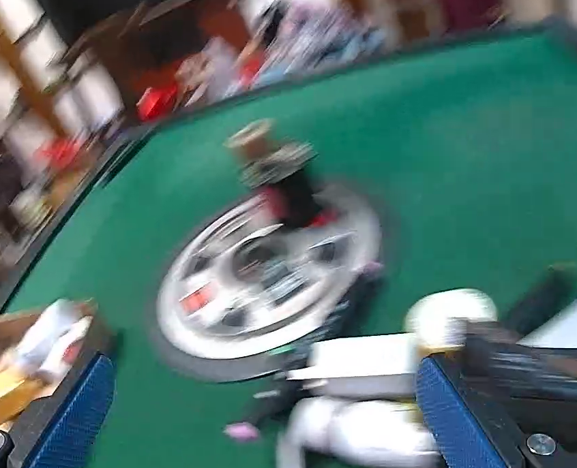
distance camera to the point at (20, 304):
46 centimetres
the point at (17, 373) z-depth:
31 centimetres
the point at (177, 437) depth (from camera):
24 centimetres
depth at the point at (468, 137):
37 centimetres
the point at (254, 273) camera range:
34 centimetres
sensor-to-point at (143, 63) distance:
227 centimetres
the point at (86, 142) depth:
251 centimetres
